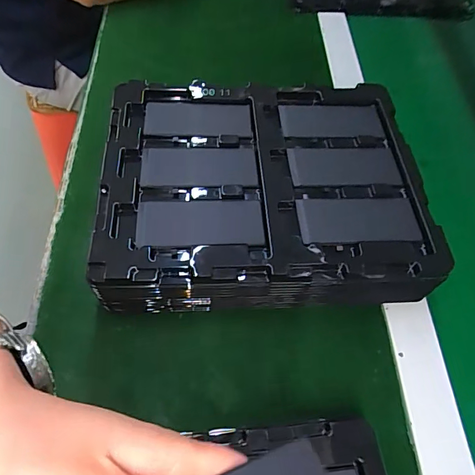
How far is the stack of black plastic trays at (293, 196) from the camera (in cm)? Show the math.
Opposite edges: (87, 258), (453, 258)
Actual span ~ 33.5 cm
Span in pixels = 453 - 87 = 366 px
Focal length ~ 400 px
Depth = focal length * actual span / span in pixels = 400 * 33.5 / 366 = 36.6 cm
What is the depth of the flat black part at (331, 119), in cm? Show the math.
Opposite edges: (280, 121), (380, 121)
Actual span ~ 9.9 cm
Span in pixels = 380 - 280 = 100 px
Depth = focal length * actual span / span in pixels = 400 * 9.9 / 100 = 39.6 cm
